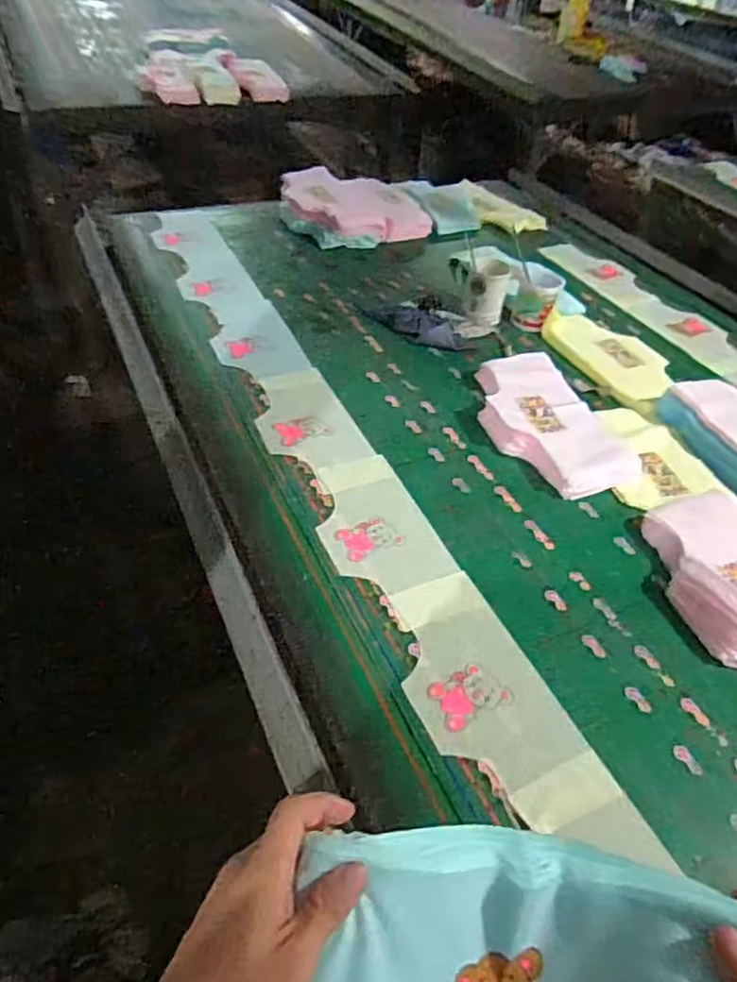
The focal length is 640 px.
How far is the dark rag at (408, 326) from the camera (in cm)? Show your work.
Endpoints: (361, 312), (469, 343)
Actual span ≈ 22.5 cm
Apparent span = √((469 − 361)² + (343 − 312)²) = 112 px
Depth = focal length × actual span / apparent span = 640 × 22.5 / 112 = 128.6 cm
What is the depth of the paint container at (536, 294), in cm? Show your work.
Endpoints: (549, 270), (518, 328)
Actual span ≈ 13.5 cm
Apparent span = √((549 − 518)² + (328 − 270)²) = 66 px
Depth = focal length × actual span / apparent span = 640 × 13.5 / 66 = 130.9 cm
